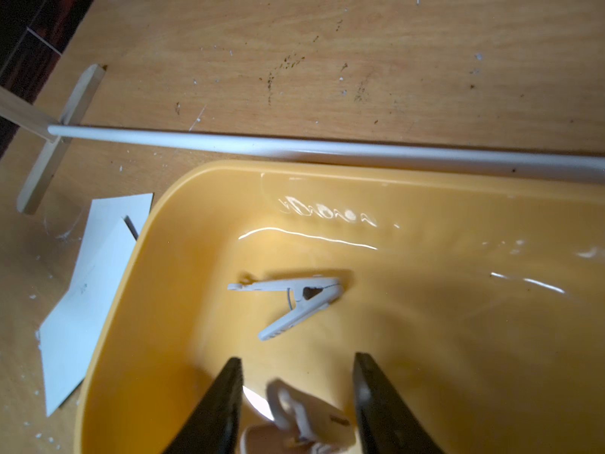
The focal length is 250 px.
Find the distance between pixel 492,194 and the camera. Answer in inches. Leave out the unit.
3.9
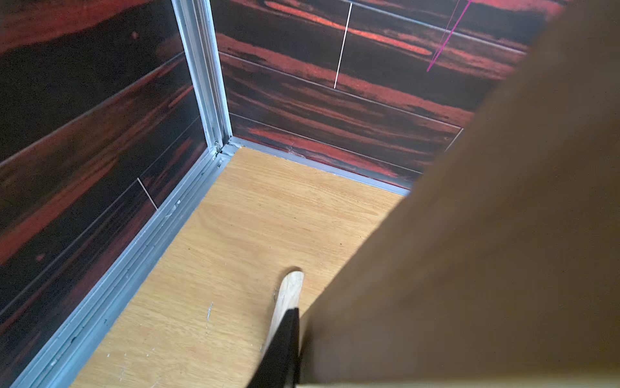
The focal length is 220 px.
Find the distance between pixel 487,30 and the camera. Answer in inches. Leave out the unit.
10.5
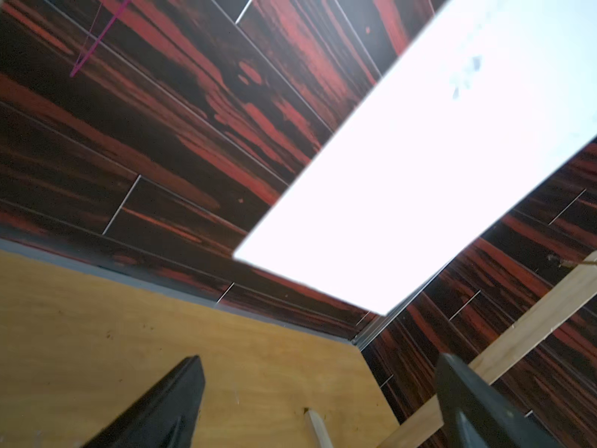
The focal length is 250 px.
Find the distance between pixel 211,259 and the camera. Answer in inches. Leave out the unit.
18.5
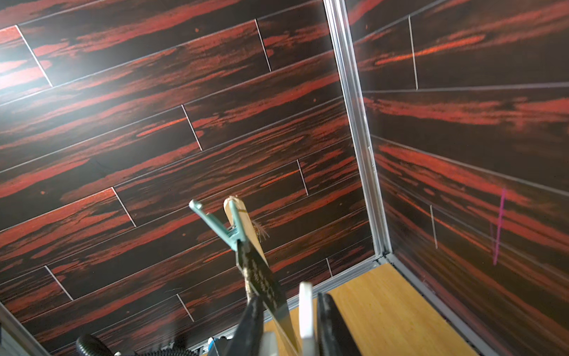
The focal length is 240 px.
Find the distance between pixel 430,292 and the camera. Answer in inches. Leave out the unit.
24.9
